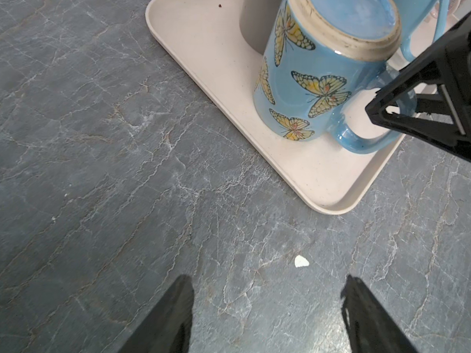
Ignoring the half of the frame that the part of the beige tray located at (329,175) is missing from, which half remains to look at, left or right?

right

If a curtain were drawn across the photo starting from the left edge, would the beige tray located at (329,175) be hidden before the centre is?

no

